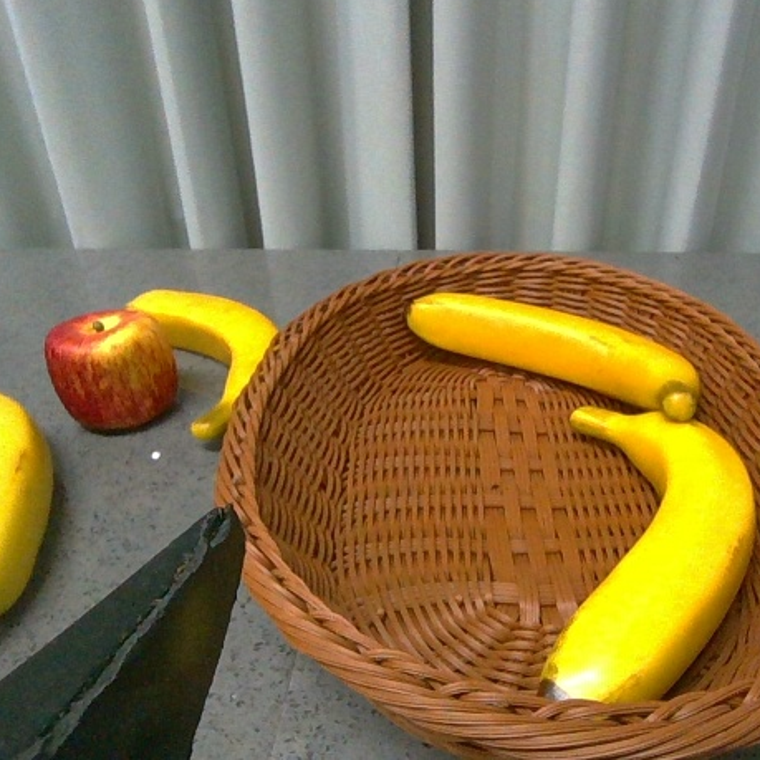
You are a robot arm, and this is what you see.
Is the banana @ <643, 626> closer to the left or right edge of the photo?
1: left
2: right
2
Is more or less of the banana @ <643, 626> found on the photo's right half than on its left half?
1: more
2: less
1
